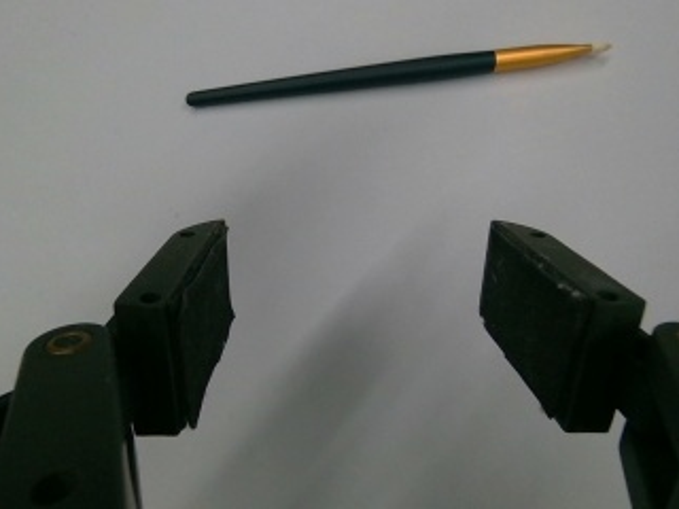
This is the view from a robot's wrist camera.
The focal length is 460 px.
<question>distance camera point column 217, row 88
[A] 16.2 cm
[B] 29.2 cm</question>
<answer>[A] 16.2 cm</answer>
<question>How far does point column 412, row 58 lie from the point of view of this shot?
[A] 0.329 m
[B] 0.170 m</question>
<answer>[B] 0.170 m</answer>
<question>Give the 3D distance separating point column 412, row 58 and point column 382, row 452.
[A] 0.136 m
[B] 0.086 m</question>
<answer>[A] 0.136 m</answer>
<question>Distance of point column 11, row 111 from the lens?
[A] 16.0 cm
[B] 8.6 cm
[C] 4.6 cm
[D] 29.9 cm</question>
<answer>[A] 16.0 cm</answer>
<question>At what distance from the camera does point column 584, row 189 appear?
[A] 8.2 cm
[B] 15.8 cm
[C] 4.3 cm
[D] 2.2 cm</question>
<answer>[B] 15.8 cm</answer>
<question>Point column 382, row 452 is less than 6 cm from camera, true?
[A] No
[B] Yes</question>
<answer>[A] No</answer>
